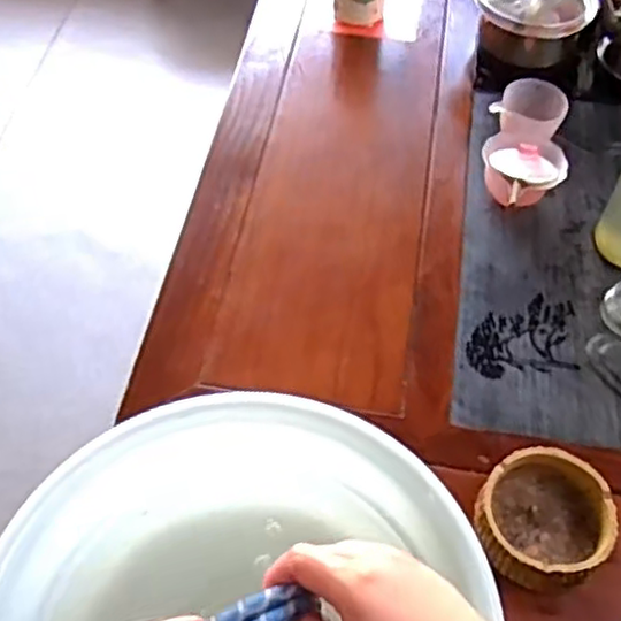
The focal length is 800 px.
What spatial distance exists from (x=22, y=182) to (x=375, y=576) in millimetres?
1728

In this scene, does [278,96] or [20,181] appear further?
[20,181]

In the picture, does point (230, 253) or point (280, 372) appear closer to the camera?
point (280, 372)

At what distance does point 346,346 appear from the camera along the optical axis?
0.871 metres

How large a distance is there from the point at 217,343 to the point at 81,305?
0.952 meters

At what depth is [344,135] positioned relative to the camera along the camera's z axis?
105.7 centimetres

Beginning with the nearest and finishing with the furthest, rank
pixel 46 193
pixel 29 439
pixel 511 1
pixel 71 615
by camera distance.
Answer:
pixel 71 615
pixel 511 1
pixel 29 439
pixel 46 193

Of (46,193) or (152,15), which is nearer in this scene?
(46,193)

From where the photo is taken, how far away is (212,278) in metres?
0.918

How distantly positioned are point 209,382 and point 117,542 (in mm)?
214

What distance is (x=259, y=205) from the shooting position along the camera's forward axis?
984mm

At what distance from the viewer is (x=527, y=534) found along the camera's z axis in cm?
74.6

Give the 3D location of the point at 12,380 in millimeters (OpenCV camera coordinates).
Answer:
(-606, 141, 1639)

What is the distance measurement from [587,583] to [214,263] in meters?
0.513

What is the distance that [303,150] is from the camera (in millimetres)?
1039

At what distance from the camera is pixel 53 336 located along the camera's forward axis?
1.698 meters

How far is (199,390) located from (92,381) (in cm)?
85.2

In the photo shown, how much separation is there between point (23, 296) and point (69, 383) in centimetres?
25.9

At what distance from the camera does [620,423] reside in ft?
2.733

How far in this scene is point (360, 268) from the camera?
3.069ft

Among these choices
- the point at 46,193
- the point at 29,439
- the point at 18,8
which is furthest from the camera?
the point at 18,8

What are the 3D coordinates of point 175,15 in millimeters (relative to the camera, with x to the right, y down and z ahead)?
(-399, -872, 2349)

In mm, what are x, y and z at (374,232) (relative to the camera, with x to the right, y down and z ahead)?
(77, -94, 963)
